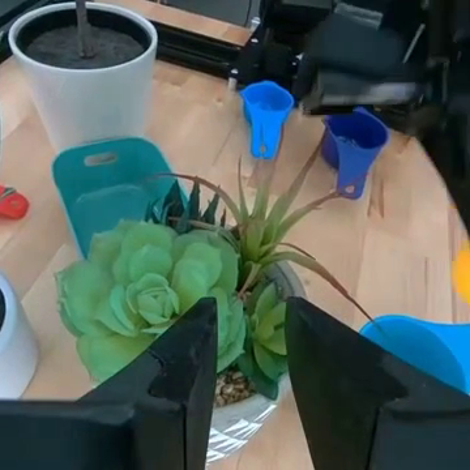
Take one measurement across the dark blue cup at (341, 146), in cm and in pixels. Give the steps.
True size: about 6.5 cm
Edges: (324, 138), (373, 161)
Size in pixels = sqrt((373 - 324)^2 + (161 - 138)^2) = 54 px
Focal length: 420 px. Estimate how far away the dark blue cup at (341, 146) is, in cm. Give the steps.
Distance from the camera = focal length * true size / size in pixels = 420 * 6.5 / 54 = 50.6 cm
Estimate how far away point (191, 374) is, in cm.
6.6
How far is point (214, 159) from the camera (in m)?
0.526
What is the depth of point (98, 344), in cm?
20.1
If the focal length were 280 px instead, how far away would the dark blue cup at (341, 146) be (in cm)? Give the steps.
Distance from the camera = focal length * true size / size in pixels = 280 * 6.5 / 54 = 33.7 cm
